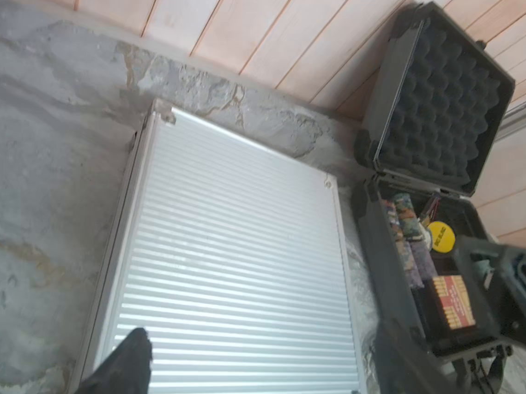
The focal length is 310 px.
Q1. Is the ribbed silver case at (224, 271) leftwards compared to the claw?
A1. Yes

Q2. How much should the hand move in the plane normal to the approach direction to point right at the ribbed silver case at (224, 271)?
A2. 2.8cm to the left, then 7.2cm down.

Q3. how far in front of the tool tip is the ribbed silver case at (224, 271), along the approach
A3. Roughly 9.6cm.

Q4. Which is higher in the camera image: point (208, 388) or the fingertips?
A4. The fingertips.

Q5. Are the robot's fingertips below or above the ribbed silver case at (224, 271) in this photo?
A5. Below.

